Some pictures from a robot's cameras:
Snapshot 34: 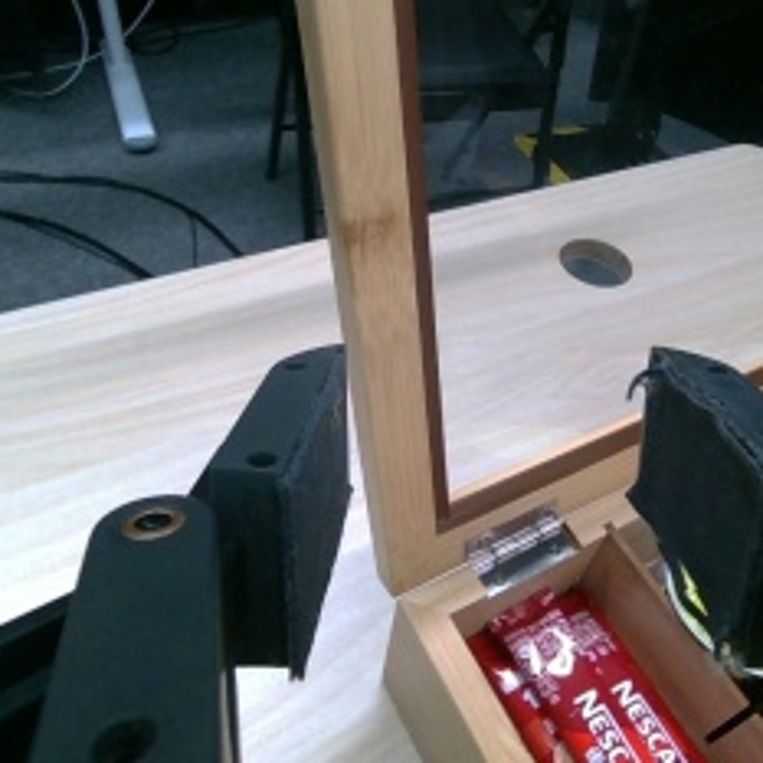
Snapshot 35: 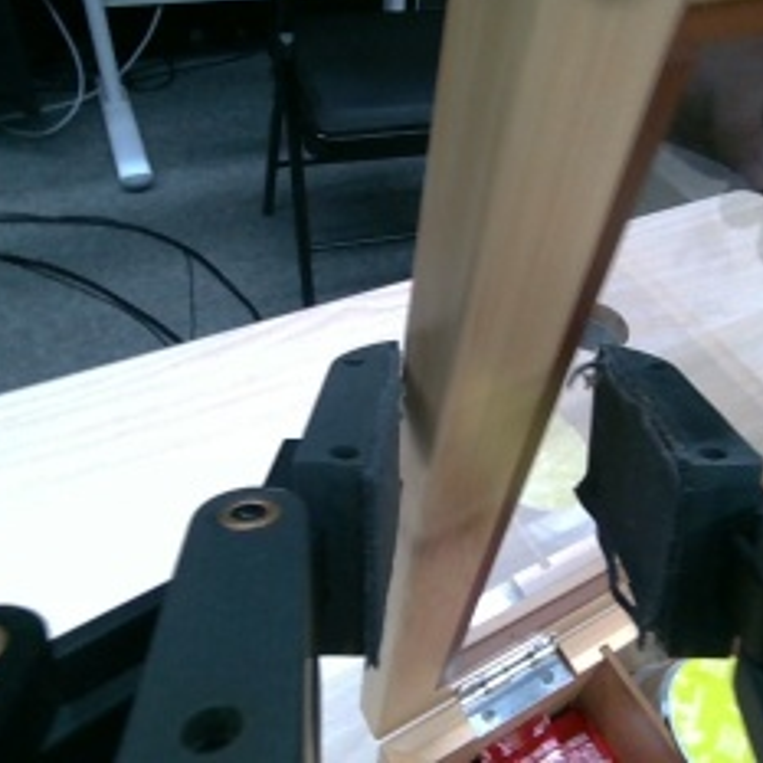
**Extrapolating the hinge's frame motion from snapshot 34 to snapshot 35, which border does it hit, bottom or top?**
bottom

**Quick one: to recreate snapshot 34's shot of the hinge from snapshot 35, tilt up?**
no

